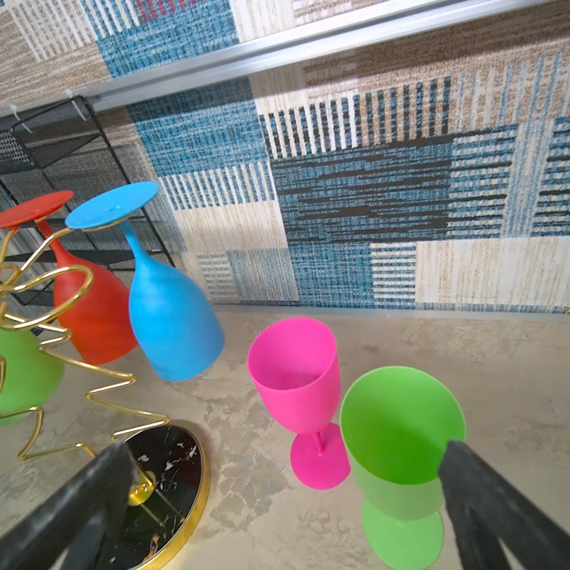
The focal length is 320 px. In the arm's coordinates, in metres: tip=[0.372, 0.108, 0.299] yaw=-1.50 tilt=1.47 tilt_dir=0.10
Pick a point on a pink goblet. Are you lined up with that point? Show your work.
Pink goblet: at (292, 359)
Going straight down, the gripper lands: below the image
Error right in the image ≈ -0.023 m
Error up in the image ≈ 0.191 m
Image right, in the arm's axes = (cos(yaw), sin(yaw)) = (cos(-1.50), sin(-1.50)) = (0.071, -0.997)
Image up, in the arm's axes = (-sin(yaw), cos(yaw)) = (0.997, 0.071)
Move = error right * image right + error up * image up = -0.023 * (0.071, -0.997) + 0.191 * (0.997, 0.071) = (0.189, 0.036) m
Target = tip + move = (0.372, 0.108) + (0.189, 0.036) = (0.561, 0.144) m
Distance to move = sqrt(0.189^2 + 0.036^2) = 0.192 m
Lined up (within 0.02 m)? 0.192 >= 0.02, so no
